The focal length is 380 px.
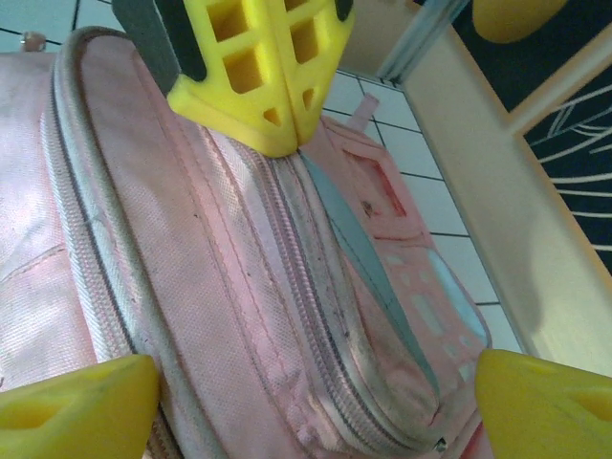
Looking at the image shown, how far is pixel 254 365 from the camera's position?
107 mm

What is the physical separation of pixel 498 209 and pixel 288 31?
1.716ft

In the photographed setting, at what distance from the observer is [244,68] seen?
100mm

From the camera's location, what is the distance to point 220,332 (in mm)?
107

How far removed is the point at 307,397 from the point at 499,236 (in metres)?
0.508

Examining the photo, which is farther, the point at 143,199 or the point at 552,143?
the point at 552,143

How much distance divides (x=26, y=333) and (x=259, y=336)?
68mm

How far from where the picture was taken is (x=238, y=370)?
0.104 m

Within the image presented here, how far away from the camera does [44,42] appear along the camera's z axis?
0.375 m

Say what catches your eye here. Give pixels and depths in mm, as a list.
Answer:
- grey strip [363,258]: 125 mm

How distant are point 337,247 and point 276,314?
0.027m

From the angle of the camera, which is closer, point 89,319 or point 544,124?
point 89,319

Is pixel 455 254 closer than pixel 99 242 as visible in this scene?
No

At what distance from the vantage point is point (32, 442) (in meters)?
0.057

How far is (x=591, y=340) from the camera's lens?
0.426 metres

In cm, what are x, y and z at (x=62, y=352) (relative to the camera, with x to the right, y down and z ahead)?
(-6.8, 3.3, 10.5)

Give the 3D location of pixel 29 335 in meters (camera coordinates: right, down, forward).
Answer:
(-0.080, 0.029, 0.108)

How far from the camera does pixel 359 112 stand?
0.574 metres
